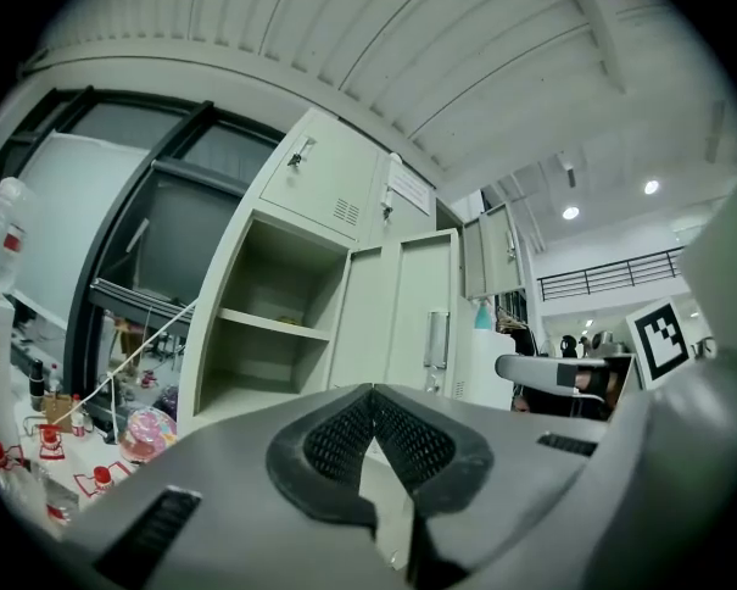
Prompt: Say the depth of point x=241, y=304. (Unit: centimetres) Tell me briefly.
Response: Approximately 62.7cm.

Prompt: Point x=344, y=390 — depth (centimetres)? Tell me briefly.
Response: Maybe 9.8cm.

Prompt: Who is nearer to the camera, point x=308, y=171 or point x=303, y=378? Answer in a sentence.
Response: That would be point x=308, y=171.

